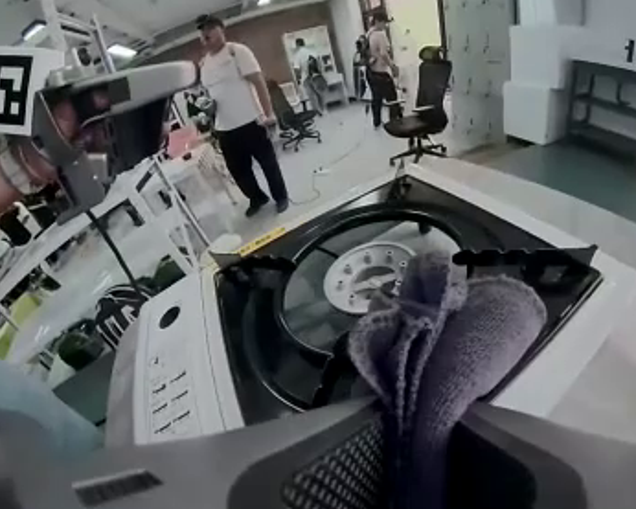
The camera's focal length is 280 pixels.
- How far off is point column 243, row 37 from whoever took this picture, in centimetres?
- Roughly 507 centimetres from the viewpoint.
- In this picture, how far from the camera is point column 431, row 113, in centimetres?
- I'd estimate 225 centimetres.
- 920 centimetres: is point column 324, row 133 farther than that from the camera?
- no
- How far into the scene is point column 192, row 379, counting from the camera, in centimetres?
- Approximately 17 centimetres.
